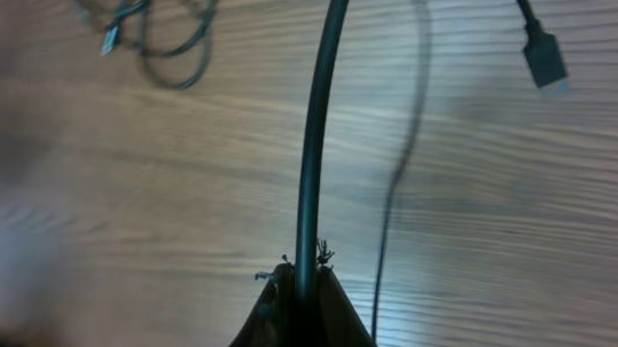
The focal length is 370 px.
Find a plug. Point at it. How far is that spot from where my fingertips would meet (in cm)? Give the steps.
Where the fingertips would meet: at (311, 284), depth ~ 9.5 cm
Plug: at (542, 54), depth ~ 29.9 cm
Forward = object depth - fingertip depth = 29.9 - 9.5 = 20.4 cm
Right of the fingertips ~ 18.7 cm
Down from the fingertips ~ -11.1 cm
Straight-line distance = sqrt(forward**2 + right**2 + down**2) = sqrt(20.4**2 + 18.7**2 + (-11.1)**2) = 29.8 cm
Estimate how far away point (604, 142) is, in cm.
29.4
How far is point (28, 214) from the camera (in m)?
0.476
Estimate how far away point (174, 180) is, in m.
0.409
